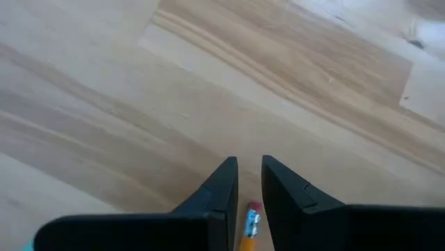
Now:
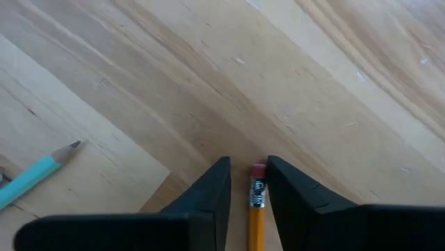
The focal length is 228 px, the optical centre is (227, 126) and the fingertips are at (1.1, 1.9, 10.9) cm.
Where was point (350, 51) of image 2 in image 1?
[270, 85]
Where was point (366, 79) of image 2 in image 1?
[291, 105]
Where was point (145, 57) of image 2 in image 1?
[105, 130]
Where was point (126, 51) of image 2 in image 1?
[89, 129]
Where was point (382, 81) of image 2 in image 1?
[303, 103]
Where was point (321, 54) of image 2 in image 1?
[251, 93]
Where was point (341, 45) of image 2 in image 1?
[263, 83]
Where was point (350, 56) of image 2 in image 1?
[273, 89]
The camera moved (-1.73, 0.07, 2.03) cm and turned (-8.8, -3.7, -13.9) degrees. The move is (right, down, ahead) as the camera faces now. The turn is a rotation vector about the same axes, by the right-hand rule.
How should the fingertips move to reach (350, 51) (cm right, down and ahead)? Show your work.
In image 1: (270, 85)
Lens distortion: small
Corrected for the turn = (270, 85) rotated by (8.8, 3.7, 13.9) degrees = (301, 61)
Parallax in x = 301 - 350 = -49 px
Pixels from centre = 301 - 227 = 74 px
Depth = (focal length * move right - pixels from centre * move ahead) / parallax = (228 * (-1.73) - 74 * 2.03) / (-49) = (-394.44 - 150.22) / (-49) = -544.66 / (-49) = 11.1 cm
Right of the camera = (x - centre x) * depth / focal length = (350 - 227) * 11.1 / 228 = 6.0 cm
Down from the camera = (y - centre y) * depth / focal length = (51 - 126) * 11.1 / 228 = -3.7 cm
From the fingertips = (right, down, depth) - fingertips = (6.0, -3.7, 11.1) - (1.1, 1.9, 10.9) = (4.9, -5.6, 0.2) cm
Is that point where the fingertips would close? no
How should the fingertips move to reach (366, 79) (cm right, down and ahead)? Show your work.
In image 1: (291, 105)
Lens distortion: small
Corrected for the turn = (291, 105) rotated by (8.8, 3.7, 13.9) degrees = (316, 87)
Parallax in x = 316 - 366 = -50 px
Pixels from centre = 316 - 227 = 89 px
Depth = (focal length * move right - pixels from centre * move ahead) / parallax = (228 * (-1.73) - 89 * 2.03) / (-50) = (-394.44 - 180.67) / (-50) = -575.11 / (-50) = 11.5 cm
Right of the camera = (x - centre x) * depth / focal length = (366 - 227) * 11.5 / 228 = 7.0 cm
Down from the camera = (y - centre y) * depth / focal length = (79 - 126) * 11.5 / 228 = -2.4 cm
From the fingertips = (right, down, depth) - fingertips = (7.0, -2.4, 11.5) - (1.1, 1.9, 10.9) = (5.9, -4.3, 0.6) cm
Is that point where the fingertips would close? no
